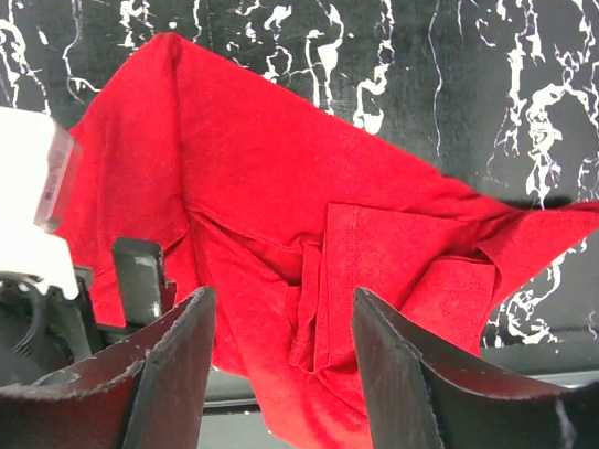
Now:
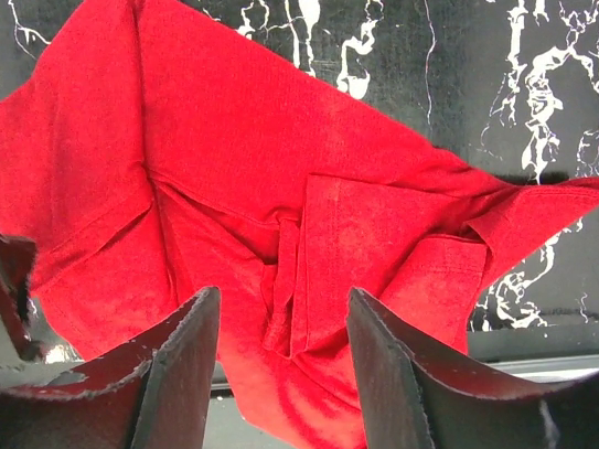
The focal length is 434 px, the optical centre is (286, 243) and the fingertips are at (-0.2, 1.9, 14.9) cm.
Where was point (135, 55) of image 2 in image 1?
[173, 100]
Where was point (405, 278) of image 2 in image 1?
[420, 297]
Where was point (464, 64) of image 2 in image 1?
[469, 101]
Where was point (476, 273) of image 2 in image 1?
[486, 291]
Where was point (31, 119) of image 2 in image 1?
[80, 158]
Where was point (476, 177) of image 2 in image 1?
[483, 202]
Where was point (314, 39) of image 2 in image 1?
[333, 81]
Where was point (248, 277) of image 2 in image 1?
[274, 297]
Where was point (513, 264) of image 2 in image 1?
[522, 283]
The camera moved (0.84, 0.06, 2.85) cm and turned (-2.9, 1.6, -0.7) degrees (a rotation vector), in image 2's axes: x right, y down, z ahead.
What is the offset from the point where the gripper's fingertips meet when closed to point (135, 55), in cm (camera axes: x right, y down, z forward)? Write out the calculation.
In image 1: (173, 100)
Lens distortion: small
Without the rotation = (173, 100) rotated by (2.9, -1.6, 0.7) degrees = (160, 72)
Disparity in x = 160 − 135 = 25 px
Pixels from centre = 160 − 286 = -126 px
Depth = (focal length × move right − pixels from centre × move ahead) ÷ disparity = (434 × 0.84 − (-126) × 2.85) ÷ 25 = (364.56 − (-359.1)) ÷ 25 = 723.66 ÷ 25 = 28.9 cm
Right of the camera ≈ -10.3 cm
Down from the camera ≈ -12.7 cm
From the fingertips = (right, down, depth) − fingertips = (-10.3, -12.7, 28.9) − (-0.2, 1.9, 14.9) = (-10.1, -14.6, 14.0) cm
If I closed now, would that point be between the fingertips? no
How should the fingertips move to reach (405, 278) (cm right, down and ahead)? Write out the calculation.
In image 1: (420, 297)
Lens distortion: small
Without the rotation = (420, 297) rotated by (2.9, -1.6, 0.7) degrees = (406, 276)
Disparity in y = 276 − 278 = -2 px, too small to triangulate
Depth ≈ 31.3 cm
Right of the camera = (x − centre x) × depth ÷ focal length = (405 − 286) × 31.3 ÷ 434 = 8.6 cm
Down from the camera = (y − centre y) × depth ÷ focal length = (278 − 243) × 31.3 ÷ 434 = 2.5 cm
From the fingertips = (right, down, depth) − fingertips = (8.6, 2.5, 31.3) − (-0.2, 1.9, 14.9) = (8.8, 0.6, 16.4) cm
If I closed now, would that point be between the fingertips? no
